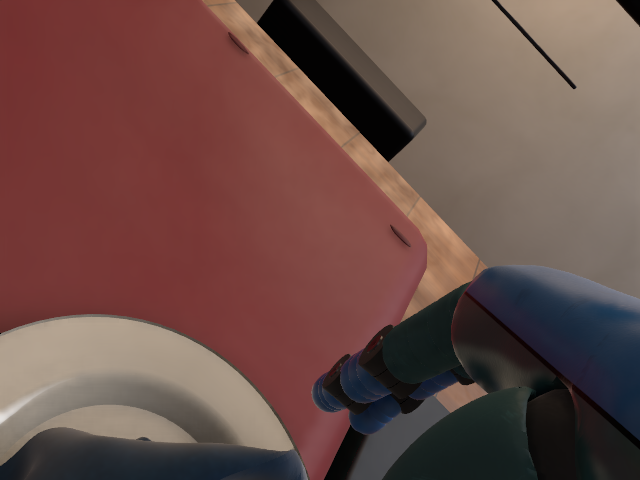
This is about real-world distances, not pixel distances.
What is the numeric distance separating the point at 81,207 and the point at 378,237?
0.842 feet

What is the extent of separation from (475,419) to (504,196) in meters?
2.41

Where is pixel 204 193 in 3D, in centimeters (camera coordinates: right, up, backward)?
(-7.6, 3.1, -37.7)

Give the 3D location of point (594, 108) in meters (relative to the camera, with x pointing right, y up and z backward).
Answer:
(1.011, 0.484, -2.113)

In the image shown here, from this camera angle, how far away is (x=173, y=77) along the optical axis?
1.420 feet

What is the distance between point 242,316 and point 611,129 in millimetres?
2157

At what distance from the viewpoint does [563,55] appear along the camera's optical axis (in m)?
2.08

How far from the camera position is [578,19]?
6.619 feet

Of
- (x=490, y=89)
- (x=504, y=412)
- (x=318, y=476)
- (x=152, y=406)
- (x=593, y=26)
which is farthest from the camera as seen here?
(x=490, y=89)

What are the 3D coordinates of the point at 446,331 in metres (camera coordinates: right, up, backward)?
(0.031, -0.023, -0.142)

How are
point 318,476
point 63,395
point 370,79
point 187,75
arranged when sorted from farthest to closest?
point 370,79 → point 187,75 → point 318,476 → point 63,395

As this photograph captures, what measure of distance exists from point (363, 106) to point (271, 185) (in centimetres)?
107.9

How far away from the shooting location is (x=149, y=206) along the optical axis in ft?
1.11

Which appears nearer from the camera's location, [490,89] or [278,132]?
[278,132]

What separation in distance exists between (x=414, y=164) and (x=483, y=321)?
240.0 cm

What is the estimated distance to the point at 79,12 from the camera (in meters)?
0.41

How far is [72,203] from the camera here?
0.995 feet

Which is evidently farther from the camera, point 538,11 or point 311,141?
point 538,11

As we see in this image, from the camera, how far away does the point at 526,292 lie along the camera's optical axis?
0.353 ft

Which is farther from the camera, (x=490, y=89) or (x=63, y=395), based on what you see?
(x=490, y=89)

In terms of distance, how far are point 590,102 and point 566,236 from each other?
543 mm

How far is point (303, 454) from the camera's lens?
1.007ft

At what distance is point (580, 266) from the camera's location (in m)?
2.37
